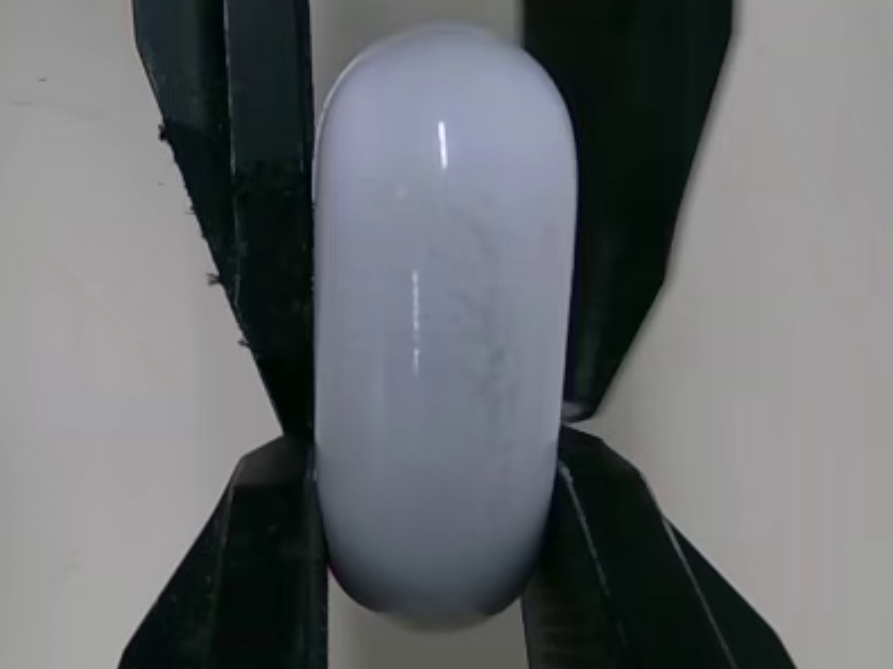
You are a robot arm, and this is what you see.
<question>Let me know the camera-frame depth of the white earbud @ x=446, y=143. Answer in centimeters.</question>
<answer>6.8 cm</answer>
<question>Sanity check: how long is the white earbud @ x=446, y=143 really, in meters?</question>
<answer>0.050 m</answer>
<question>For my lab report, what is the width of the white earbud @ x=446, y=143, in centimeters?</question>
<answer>2.1 cm</answer>
